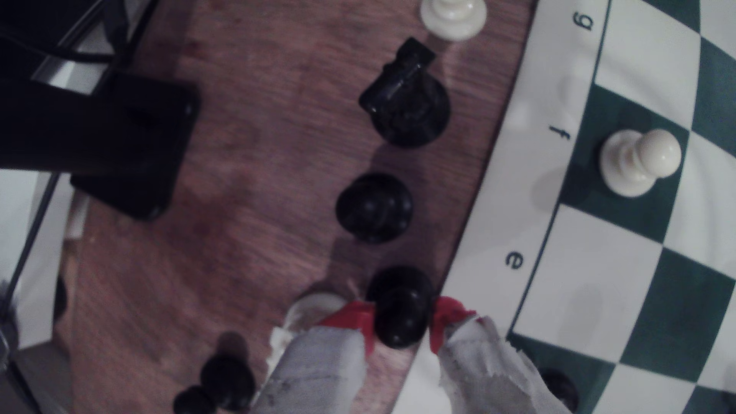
Question: how far point 342,27 from the black pawn at pixel 400,309
Use cm. If it isn't there, say "skip".
Answer: approximately 8.2 cm

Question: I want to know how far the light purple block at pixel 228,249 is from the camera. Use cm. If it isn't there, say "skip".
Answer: skip

